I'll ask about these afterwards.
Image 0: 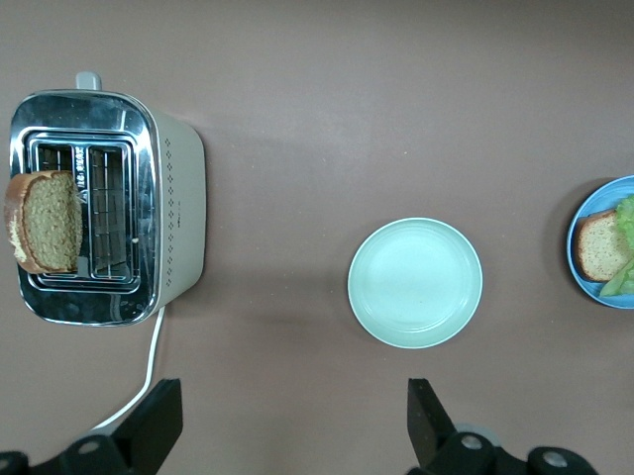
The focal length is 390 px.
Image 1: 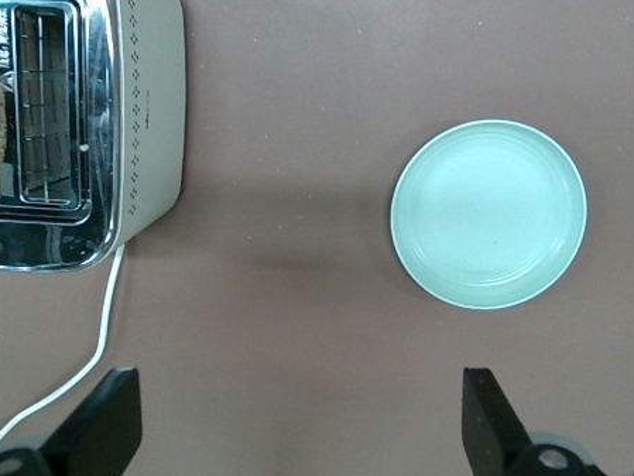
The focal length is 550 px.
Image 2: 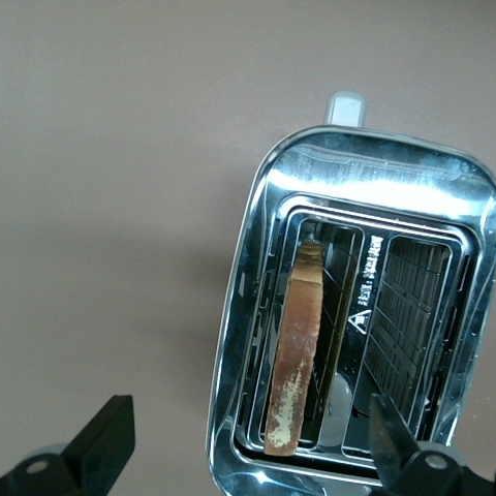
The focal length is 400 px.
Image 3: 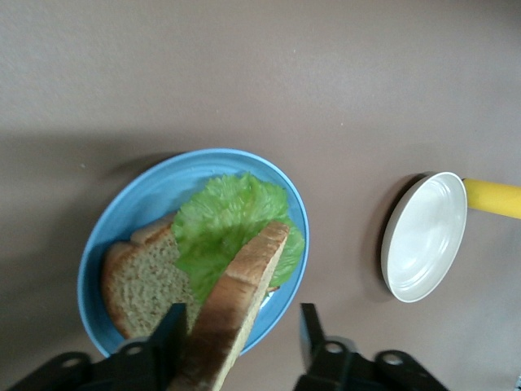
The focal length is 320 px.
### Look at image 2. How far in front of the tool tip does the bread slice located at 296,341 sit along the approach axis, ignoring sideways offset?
The fingertips would draw even with the bread slice located at 296,341 after a forward move of 2.9 cm.

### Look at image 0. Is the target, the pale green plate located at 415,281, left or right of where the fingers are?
Aligning the TCP with the pale green plate located at 415,281 requires a shift to the right.

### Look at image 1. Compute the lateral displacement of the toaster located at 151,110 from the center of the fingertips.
The side-to-side move that centers the gripper on the toaster located at 151,110 is 14.4 cm to the left.

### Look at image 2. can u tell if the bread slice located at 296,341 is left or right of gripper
To center on the bread slice located at 296,341, the arm must translate right.

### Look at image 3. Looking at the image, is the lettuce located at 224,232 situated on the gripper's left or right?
Measured against the claw, the lettuce located at 224,232 lies left.

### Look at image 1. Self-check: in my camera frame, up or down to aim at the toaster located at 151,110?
To point right at the toaster located at 151,110, the image-frame shift for the gripper is up.

